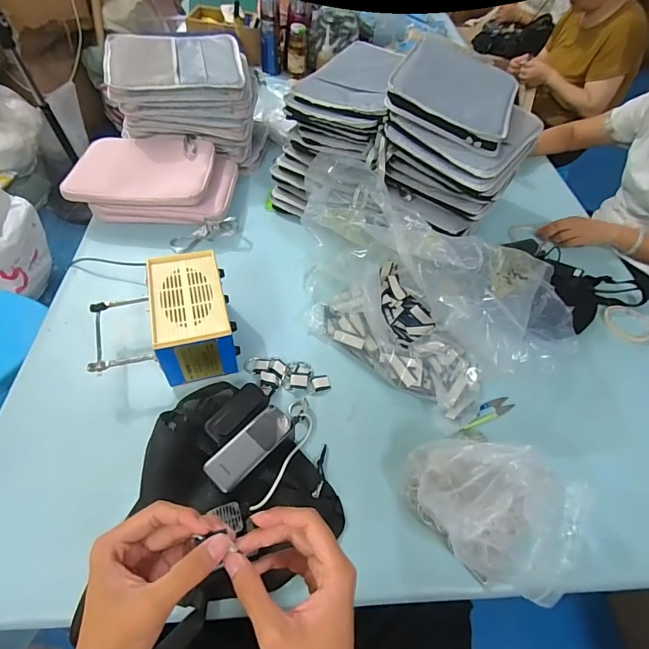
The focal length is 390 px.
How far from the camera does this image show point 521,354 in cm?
59.8

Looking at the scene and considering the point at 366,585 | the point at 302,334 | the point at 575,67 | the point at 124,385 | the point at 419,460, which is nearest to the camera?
the point at 366,585

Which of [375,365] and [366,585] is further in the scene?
[375,365]

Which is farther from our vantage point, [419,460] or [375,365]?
[375,365]

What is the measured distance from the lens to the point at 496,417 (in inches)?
25.82

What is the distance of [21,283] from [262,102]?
3.643ft

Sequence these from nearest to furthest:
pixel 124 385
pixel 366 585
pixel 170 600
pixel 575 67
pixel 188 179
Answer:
1. pixel 170 600
2. pixel 366 585
3. pixel 124 385
4. pixel 188 179
5. pixel 575 67

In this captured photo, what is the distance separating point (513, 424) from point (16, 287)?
167.7cm

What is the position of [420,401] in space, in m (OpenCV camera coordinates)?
(0.161, 0.129, 0.650)

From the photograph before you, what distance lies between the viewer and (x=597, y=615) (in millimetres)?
1157

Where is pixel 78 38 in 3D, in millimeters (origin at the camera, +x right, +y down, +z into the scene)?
(-1322, -1539, 2093)

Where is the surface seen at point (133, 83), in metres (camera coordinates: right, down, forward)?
(-0.408, -0.513, 0.830)

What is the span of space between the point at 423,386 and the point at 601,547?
0.324 meters

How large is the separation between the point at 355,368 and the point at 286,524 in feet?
1.298

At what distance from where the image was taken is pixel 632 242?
2.916 feet

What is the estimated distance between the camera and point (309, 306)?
29.97 inches

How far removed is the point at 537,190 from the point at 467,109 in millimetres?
576

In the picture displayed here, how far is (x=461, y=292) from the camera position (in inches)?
28.09

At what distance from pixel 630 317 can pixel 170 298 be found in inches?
36.09

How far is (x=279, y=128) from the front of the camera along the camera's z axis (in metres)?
1.098

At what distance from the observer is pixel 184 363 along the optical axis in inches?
23.12

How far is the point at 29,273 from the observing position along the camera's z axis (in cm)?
152.0

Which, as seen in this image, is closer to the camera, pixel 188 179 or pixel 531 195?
pixel 188 179
